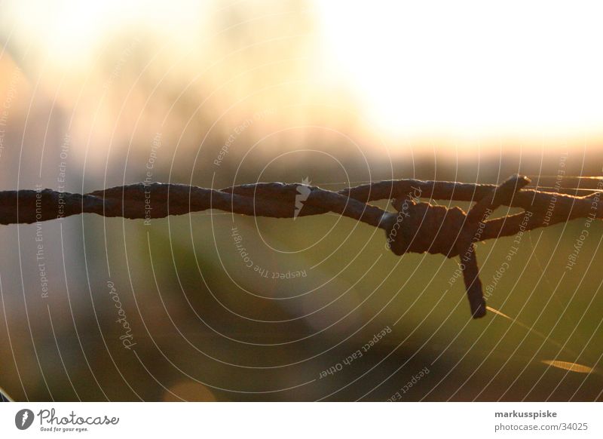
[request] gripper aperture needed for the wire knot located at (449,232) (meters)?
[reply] 0.018 m
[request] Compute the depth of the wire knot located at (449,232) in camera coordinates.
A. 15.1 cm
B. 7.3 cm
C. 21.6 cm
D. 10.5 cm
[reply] D. 10.5 cm
